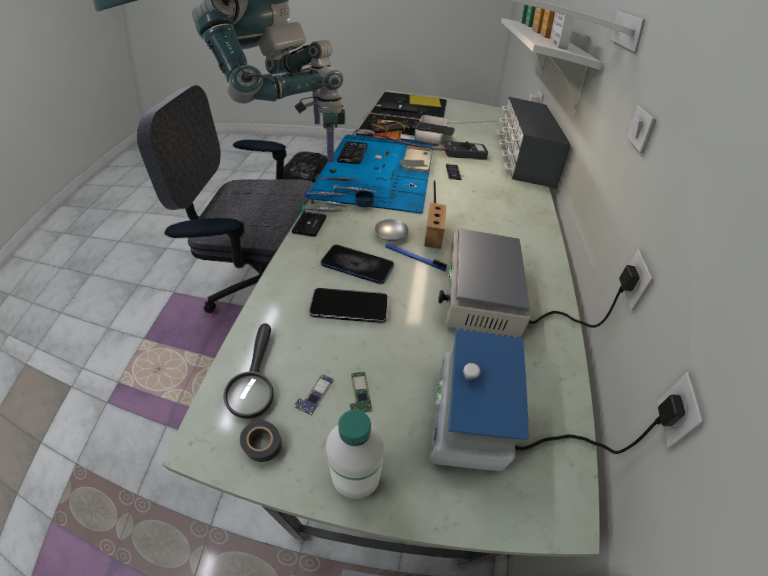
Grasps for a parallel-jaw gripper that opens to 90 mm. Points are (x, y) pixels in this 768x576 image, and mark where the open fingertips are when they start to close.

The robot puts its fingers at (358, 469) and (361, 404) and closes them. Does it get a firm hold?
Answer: Yes

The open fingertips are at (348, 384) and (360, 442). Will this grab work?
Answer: No

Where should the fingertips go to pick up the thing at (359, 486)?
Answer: [[322, 430], [385, 428]]

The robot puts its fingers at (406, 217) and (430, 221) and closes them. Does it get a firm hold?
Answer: No

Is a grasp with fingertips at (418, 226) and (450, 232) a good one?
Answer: Yes

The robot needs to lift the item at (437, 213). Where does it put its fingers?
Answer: [[423, 223], [447, 227]]

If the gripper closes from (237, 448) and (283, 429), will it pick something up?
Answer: Yes

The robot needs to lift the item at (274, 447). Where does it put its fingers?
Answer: [[238, 454], [285, 430]]

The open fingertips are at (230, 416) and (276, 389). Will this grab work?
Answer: Yes

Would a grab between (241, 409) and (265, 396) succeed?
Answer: No

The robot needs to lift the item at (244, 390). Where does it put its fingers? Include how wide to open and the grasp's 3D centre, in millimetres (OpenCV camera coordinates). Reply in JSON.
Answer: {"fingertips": [[232, 373], [267, 369]], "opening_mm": 62, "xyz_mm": [-229, 142, 631]}

